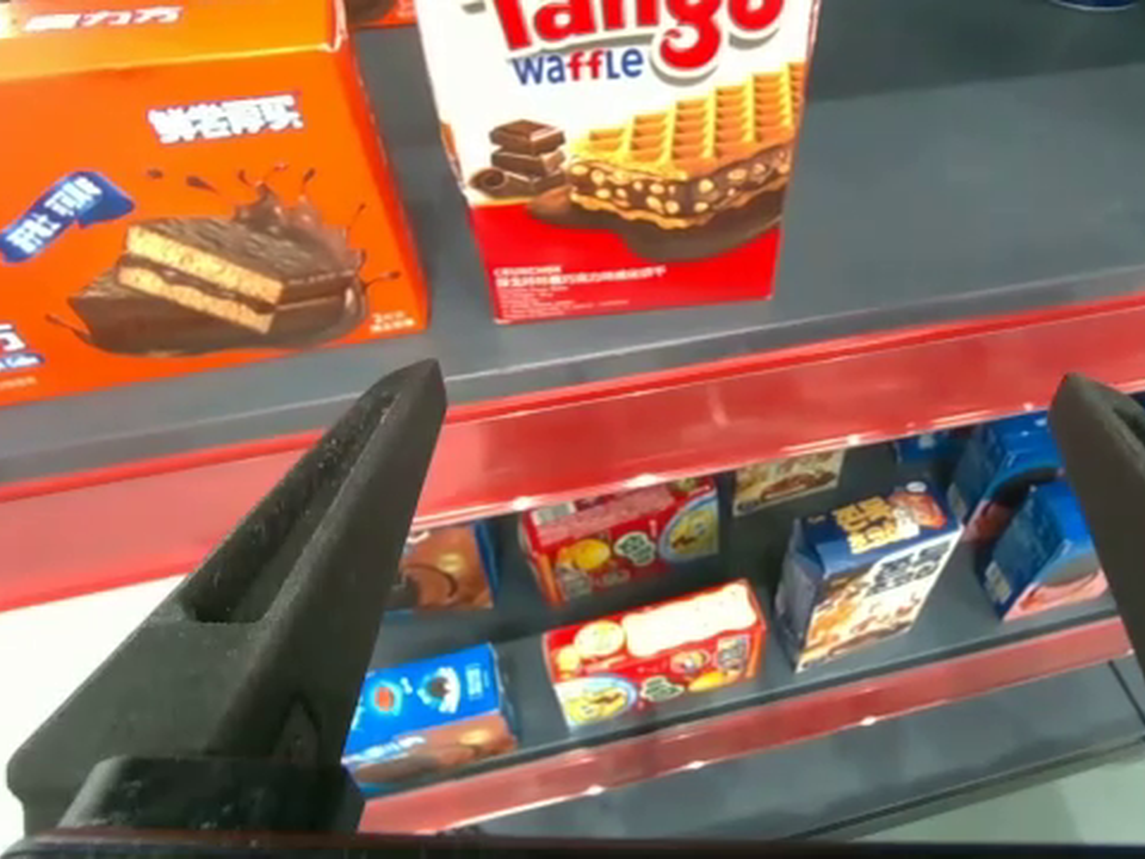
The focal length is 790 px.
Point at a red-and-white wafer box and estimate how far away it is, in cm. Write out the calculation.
Position in the image: (619, 144)
Opposite edges: (452, 161), (793, 161)
Size in pixels = 793 - 452 = 341 px
Physical size ≈ 9.5 cm
Distance from the camera = focal length · physical size / size in pixels = 790 · 9.5 / 341 = 22.0 cm
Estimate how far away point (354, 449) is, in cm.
10.2
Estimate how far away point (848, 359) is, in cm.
26.4
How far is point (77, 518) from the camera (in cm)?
23.2
